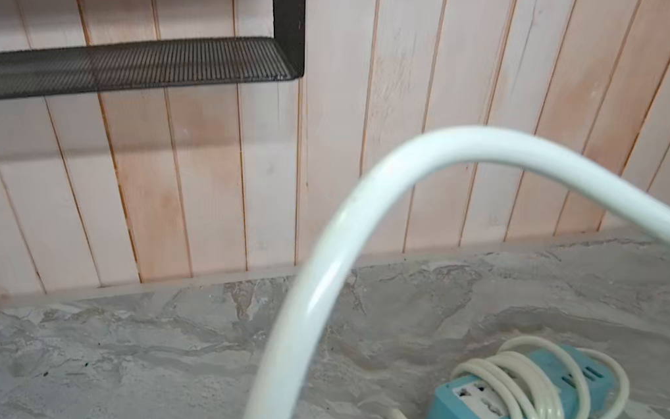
The surface at (169, 156) to the surface at (235, 387), how far in inches?
8.9 inches
is the camera less than 40 inches away from the surface at (364, 70)
Return a boolean.
true
How much distance separates the camera from the surface at (169, 156) in inches?
17.4 inches
What depth would a depth sensor at the camera report for the surface at (218, 248) in inches?
20.1 inches
Q: distance between the surface at (578, 114) and the surface at (368, 95) in inches?
10.1 inches
The surface at (218, 248) from the surface at (177, 133), distance in inches?
5.5 inches
